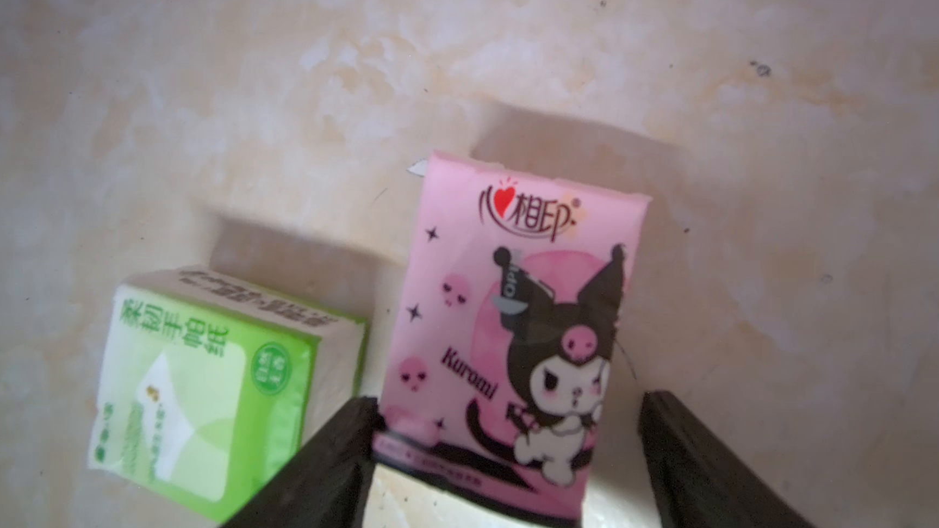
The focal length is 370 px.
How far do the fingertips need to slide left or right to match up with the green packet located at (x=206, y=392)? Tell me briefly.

From here, 82 mm to the left.

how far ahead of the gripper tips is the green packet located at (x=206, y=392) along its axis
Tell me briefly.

6 mm or so.

